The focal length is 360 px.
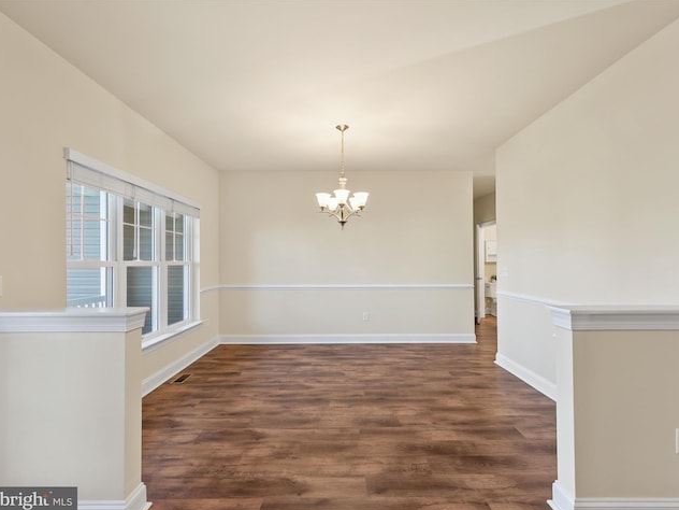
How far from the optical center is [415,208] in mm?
5619

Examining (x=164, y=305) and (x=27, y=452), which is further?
(x=164, y=305)

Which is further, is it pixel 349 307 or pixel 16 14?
pixel 349 307

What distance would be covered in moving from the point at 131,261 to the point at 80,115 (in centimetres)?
139

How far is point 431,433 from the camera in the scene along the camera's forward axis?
2.68 meters

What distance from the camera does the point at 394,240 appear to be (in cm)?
562

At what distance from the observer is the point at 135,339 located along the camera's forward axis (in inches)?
71.8

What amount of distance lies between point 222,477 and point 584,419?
199cm

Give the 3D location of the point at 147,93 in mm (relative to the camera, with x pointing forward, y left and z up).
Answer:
(2932, 1551, 1307)

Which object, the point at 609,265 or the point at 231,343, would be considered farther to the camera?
the point at 231,343

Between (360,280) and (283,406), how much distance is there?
274 cm

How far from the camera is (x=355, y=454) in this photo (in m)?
2.39

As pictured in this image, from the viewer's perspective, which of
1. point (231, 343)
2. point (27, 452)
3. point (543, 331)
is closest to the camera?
point (27, 452)

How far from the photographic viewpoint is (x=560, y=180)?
3280mm

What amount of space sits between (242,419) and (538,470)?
2.12 metres

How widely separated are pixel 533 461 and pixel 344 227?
392 centimetres

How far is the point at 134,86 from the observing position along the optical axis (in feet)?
9.28

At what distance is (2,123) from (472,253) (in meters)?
5.37

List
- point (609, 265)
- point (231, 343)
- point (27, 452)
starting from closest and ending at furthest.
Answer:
point (27, 452), point (609, 265), point (231, 343)

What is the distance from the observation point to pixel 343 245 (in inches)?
222

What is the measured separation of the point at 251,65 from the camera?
2504mm

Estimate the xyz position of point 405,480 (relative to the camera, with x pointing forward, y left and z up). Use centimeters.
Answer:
(211, -38, -131)

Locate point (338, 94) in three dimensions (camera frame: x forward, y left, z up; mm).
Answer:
(2947, 5, 1301)
